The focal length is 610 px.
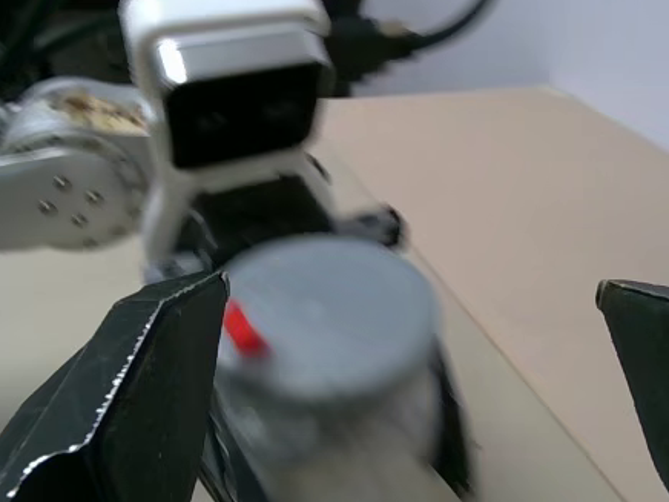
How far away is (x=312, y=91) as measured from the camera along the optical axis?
0.15 metres

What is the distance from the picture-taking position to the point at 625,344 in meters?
0.09

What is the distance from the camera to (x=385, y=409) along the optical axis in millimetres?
113

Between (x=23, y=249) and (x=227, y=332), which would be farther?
(x=23, y=249)

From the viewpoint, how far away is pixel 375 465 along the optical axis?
0.382 ft

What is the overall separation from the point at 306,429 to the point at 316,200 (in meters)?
0.08

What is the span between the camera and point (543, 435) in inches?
13.57

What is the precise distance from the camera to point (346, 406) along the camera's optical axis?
0.358 ft

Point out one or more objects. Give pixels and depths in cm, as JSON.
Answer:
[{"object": "lid", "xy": [330, 327], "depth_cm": 11.7}]

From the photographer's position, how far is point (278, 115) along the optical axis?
0.505ft

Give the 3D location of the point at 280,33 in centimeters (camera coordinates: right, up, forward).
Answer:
(-1.3, 5.1, 14.2)

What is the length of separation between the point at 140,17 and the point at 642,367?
12.1cm

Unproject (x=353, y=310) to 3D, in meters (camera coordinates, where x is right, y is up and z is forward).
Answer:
(0.004, -0.012, 0.121)

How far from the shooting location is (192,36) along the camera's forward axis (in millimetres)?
136

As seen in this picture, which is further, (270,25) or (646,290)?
(270,25)

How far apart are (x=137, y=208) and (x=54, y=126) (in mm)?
40

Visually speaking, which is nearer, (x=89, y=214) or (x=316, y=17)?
(x=316, y=17)

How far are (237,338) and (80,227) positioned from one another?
14.6 centimetres
